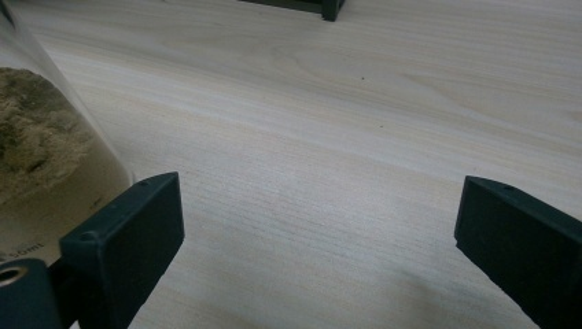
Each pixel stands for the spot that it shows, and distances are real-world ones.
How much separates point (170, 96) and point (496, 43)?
256 mm

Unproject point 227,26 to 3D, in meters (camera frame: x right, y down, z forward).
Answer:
(-0.056, -0.122, 0.263)

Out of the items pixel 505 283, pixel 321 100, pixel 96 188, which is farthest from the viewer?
pixel 321 100

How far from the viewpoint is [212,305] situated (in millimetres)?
132

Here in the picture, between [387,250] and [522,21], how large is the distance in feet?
0.819

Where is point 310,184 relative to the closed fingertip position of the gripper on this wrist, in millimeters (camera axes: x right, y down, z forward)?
(3, 5, 54)

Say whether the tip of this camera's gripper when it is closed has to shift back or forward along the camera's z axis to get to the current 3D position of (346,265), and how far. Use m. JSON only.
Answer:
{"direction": "forward", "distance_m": 0.028}

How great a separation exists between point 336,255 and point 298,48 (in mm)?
169

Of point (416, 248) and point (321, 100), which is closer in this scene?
point (416, 248)

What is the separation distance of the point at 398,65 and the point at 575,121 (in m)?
0.115

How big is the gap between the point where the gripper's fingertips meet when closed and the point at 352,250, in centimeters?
5.2

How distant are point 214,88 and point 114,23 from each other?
0.454ft

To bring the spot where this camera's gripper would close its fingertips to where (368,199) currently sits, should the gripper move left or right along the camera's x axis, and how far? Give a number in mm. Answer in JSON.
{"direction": "right", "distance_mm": 33}

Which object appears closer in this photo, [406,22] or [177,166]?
[177,166]

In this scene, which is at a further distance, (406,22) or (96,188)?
(406,22)

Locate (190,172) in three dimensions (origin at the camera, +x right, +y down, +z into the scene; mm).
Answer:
(-59, 5, 175)

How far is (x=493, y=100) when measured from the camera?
19.9 cm

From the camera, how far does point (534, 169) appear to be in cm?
16.7

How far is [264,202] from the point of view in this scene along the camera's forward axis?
6.36 inches

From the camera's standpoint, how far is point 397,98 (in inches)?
8.03

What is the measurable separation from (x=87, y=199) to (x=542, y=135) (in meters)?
0.251

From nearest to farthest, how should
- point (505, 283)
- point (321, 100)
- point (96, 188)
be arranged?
1. point (505, 283)
2. point (96, 188)
3. point (321, 100)

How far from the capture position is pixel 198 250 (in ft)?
0.483

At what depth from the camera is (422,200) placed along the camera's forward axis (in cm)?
15.8

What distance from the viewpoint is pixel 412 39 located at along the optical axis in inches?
9.59

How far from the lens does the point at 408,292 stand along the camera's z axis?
5.23 inches

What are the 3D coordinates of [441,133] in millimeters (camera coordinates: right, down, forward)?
(94, -19, 184)
